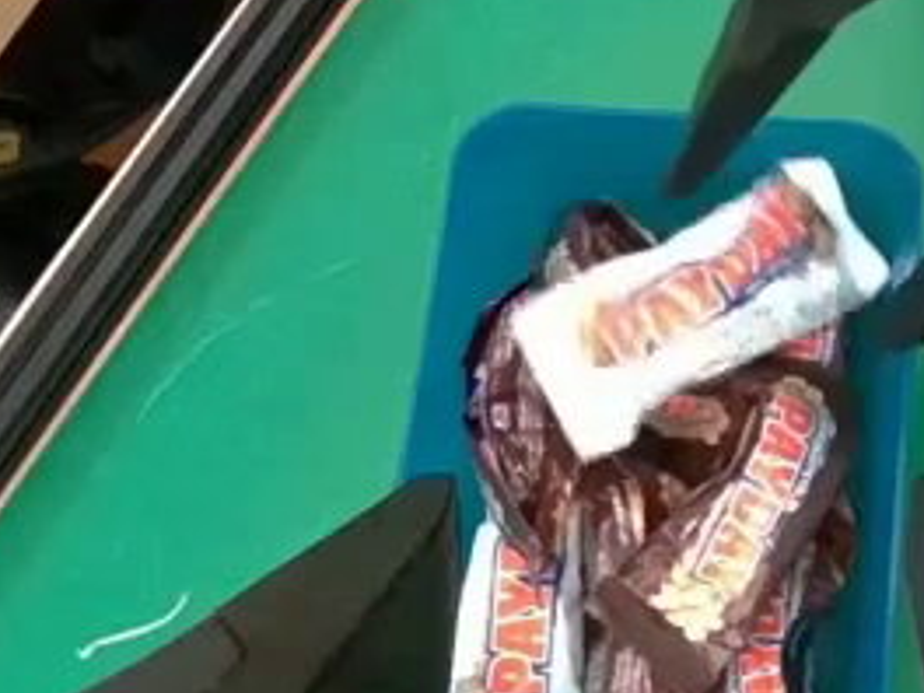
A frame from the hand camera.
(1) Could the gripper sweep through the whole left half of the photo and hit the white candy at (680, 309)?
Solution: no
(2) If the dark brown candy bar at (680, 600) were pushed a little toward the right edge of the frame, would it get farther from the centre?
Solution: yes
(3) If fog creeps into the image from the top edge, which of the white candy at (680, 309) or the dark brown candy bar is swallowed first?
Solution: the white candy
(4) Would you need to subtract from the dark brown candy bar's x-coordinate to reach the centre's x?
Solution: yes
